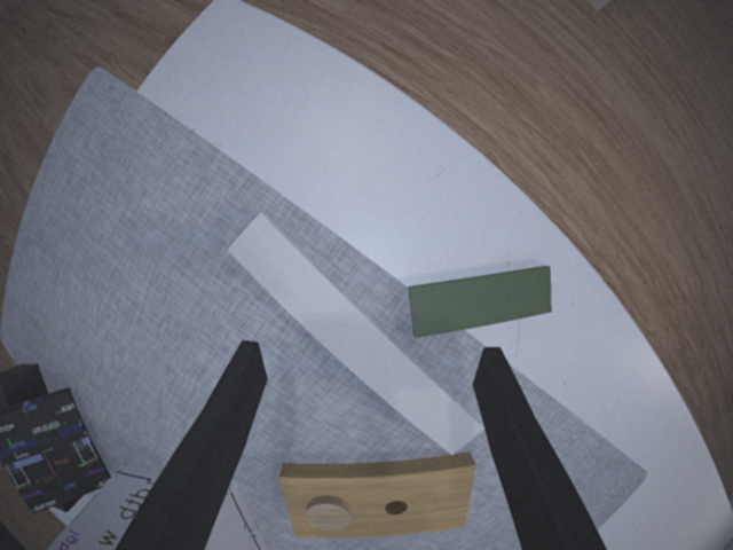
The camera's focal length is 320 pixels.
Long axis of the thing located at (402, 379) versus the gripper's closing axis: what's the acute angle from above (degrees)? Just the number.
44
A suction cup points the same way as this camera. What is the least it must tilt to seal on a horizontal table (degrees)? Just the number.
7
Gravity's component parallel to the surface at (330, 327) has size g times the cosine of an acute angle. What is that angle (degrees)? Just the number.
90
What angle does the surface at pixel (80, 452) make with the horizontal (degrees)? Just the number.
49
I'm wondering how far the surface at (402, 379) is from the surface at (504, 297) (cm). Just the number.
6
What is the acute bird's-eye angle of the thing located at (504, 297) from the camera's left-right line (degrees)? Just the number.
8
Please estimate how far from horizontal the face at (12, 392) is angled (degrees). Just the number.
89
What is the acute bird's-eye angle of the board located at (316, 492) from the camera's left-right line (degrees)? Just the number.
3
